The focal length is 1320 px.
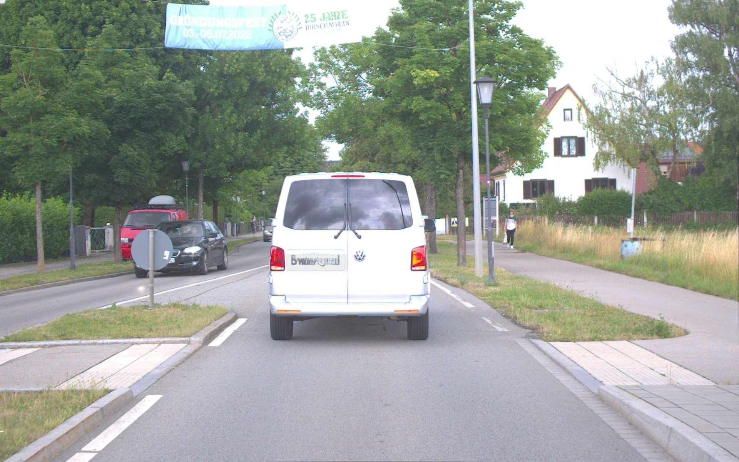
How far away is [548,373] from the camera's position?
1257 centimetres

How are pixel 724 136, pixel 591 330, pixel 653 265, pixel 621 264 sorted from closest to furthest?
pixel 591 330
pixel 653 265
pixel 621 264
pixel 724 136

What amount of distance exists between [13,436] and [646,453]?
400 cm

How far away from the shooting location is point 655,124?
3024 inches

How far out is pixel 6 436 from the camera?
8469 millimetres

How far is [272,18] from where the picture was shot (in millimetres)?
29693

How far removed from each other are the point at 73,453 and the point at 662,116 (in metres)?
74.3

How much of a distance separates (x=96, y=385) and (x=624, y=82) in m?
70.3

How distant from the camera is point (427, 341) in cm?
1499

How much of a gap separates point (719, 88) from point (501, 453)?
233 ft

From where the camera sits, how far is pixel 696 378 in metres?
11.7

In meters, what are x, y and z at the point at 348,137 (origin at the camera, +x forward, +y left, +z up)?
(46.36, 0.66, 3.11)

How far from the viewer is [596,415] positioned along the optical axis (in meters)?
9.94

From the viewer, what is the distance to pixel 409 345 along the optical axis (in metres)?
15.0

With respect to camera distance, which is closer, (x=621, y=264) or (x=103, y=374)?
(x=103, y=374)

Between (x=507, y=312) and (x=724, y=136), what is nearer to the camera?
(x=507, y=312)

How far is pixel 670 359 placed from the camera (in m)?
13.3

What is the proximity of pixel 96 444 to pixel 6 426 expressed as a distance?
87cm

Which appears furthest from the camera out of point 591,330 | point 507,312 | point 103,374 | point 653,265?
point 653,265

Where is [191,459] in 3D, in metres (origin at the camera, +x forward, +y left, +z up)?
(8.23, 1.10, -1.45)

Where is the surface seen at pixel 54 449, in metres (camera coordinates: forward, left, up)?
(7.90, 1.87, -1.33)

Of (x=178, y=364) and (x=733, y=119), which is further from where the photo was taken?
(x=733, y=119)

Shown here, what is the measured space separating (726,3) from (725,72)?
5.46 meters
